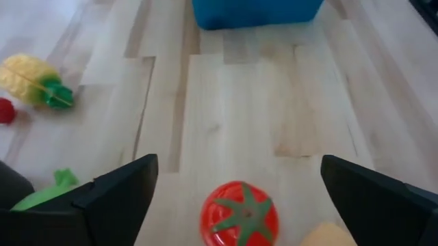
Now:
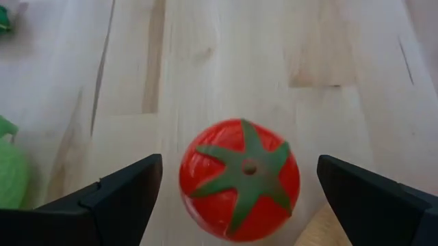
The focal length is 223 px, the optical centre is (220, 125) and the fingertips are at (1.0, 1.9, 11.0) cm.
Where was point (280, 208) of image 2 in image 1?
[266, 240]
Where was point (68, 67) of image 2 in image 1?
[113, 134]
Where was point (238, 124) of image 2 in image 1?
[239, 184]
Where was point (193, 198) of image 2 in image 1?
[210, 232]
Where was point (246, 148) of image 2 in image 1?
[244, 201]
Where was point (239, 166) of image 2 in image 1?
[240, 212]
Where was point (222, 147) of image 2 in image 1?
[229, 200]
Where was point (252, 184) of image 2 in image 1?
[249, 224]
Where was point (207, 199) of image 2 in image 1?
[220, 233]
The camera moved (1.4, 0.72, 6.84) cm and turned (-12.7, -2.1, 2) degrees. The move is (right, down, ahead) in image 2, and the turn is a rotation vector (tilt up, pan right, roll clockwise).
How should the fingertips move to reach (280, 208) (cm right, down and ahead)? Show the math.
In image 1: (266, 240)
Lens distortion: small, but the parallax is too slight for a reliable depth
Depth ≈ 9.3 cm
Right of the camera = (x − centre x) × depth ÷ focal length = (280 − 220) × 9.3 ÷ 223 = 2.5 cm
Down from the camera = (y − centre y) × depth ÷ focal length = (208 − 125) × 9.3 ÷ 223 = 3.5 cm
From the fingertips = (right, down, depth) − fingertips = (2.5, 3.5, 9.3) − (1.0, 1.9, 11.0) = (1.5, 1.6, -1.7) cm
Between the fingers? yes
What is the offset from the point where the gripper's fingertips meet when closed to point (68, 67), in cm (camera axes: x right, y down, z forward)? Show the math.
In image 1: (113, 134)
Lens distortion: small
With the camera's turn undone = (113, 134) rotated by (12.7, 2.1, -2) degrees = (121, 88)
Shift in x = 121 − 68 = 53 px
Pixels from centre = 121 − 220 = -99 px
Depth = (focal length × move right − pixels from centre × move ahead) ÷ shift = (223 × 1.4 − (-99) × 6.84) ÷ 53 = (312.2 − (-677.16)) ÷ 53 = 989.36 ÷ 53 = 18.7 cm
Right of the camera ≈ -13.0 cm
Down from the camera ≈ -4.9 cm
From the fingertips = (right, down, depth) − fingertips = (-13.0, -4.9, 18.7) − (1.0, 1.9, 11.0) = (-14.0, -6.8, 7.7) cm
Between the fingers? no
